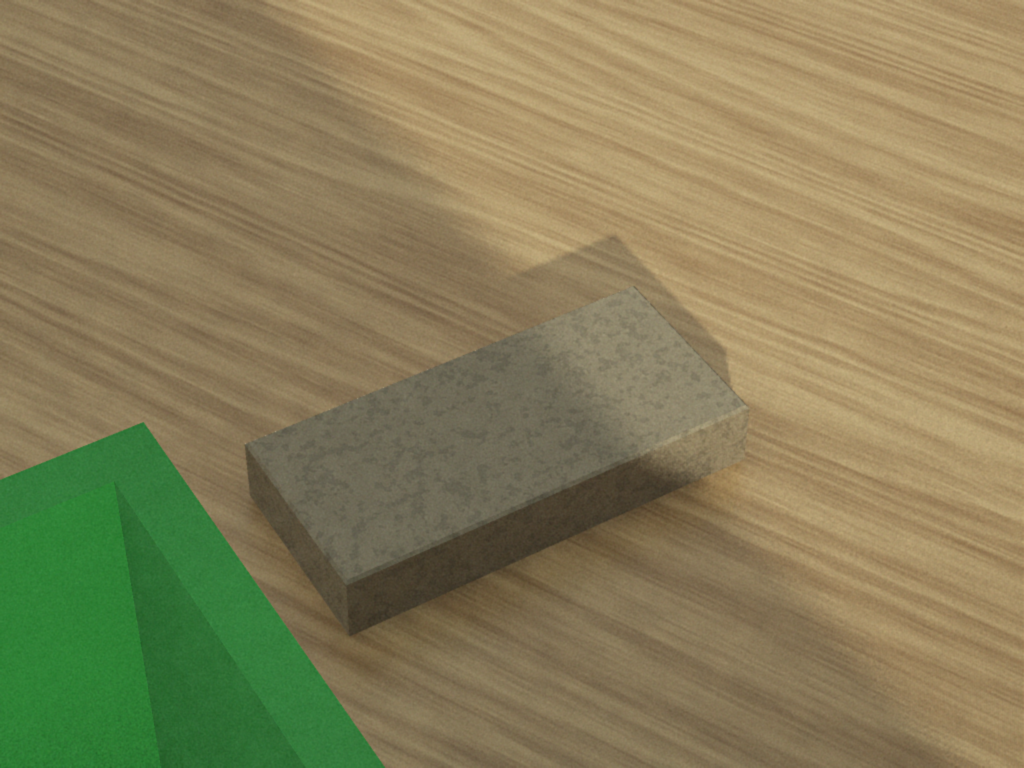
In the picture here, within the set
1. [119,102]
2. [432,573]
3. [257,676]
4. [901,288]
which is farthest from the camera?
[119,102]

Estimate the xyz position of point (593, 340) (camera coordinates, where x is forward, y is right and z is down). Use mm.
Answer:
(596, 21, -11)

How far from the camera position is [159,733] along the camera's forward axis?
0.396m

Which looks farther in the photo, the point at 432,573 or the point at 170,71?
the point at 170,71

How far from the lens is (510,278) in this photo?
64.3 centimetres

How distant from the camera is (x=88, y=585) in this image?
36.6 cm

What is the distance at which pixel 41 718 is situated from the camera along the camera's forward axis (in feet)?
1.248

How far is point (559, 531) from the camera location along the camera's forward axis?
57.0 centimetres

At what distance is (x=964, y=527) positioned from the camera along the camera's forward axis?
0.578 meters

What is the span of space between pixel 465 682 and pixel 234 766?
0.190 meters

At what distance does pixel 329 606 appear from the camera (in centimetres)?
55.6

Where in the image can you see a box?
(493,456)

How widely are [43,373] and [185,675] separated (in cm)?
26.8

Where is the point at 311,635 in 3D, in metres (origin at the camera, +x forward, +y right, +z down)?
(0.552, -0.048, 0.060)

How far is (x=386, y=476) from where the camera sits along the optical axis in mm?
561

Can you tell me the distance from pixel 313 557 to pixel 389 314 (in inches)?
3.94

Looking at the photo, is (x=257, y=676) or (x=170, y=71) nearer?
(x=257, y=676)

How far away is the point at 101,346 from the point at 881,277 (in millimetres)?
214
